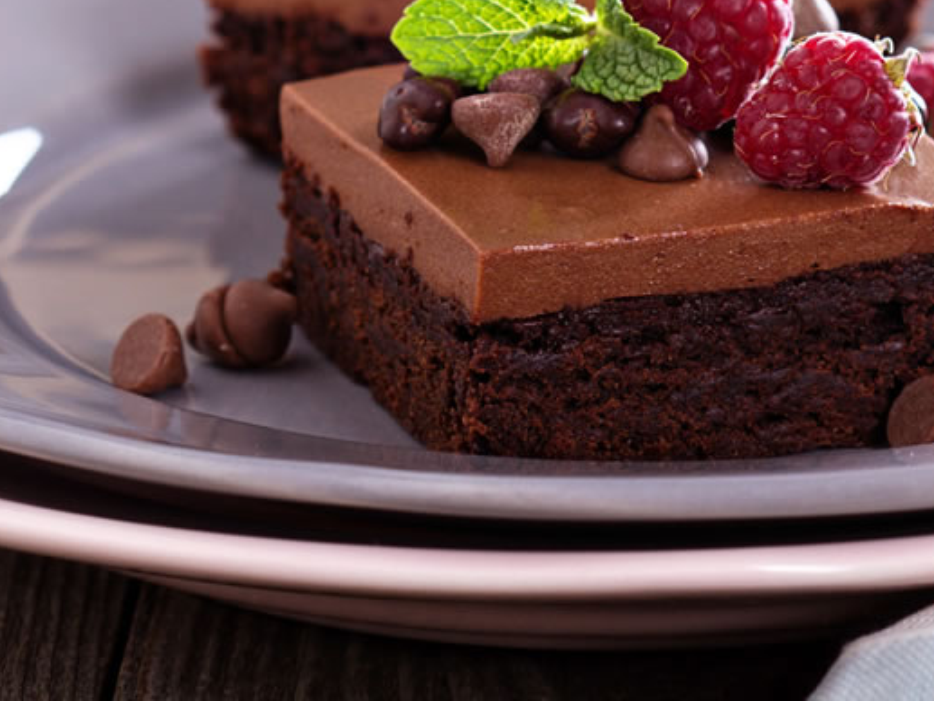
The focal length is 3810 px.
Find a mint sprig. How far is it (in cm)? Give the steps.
Position in the image: (532, 35)
Endpoints: (400, 18), (683, 60)
Apparent span = √((683 - 400)² + (60 - 18)²) = 286 px
Real span ≈ 2.7 cm
Distance from the camera = focal length · real span / apparent span = 3810 · 2.7 / 286 = 36.0 cm
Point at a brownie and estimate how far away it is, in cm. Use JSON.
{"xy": [633, 295], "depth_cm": 34.5}
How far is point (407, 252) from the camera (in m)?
0.353
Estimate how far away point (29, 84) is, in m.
0.410
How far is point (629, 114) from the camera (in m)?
0.350
